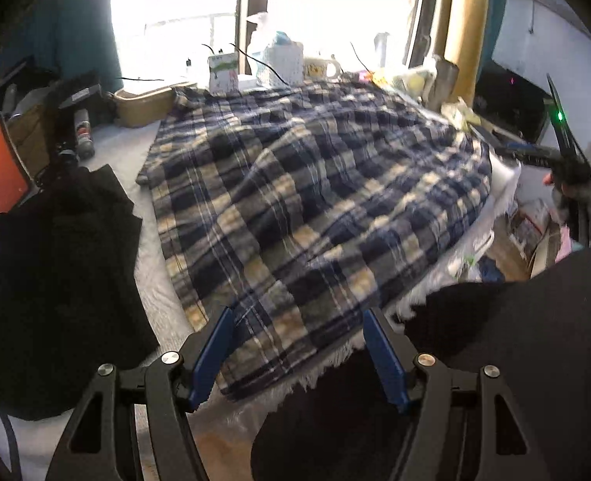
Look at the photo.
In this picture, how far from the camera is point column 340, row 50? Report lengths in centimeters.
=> 170.5
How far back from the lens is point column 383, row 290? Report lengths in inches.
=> 5.1
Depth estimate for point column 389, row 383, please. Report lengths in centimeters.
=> 6.9
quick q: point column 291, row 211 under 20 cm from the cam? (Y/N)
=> Y.
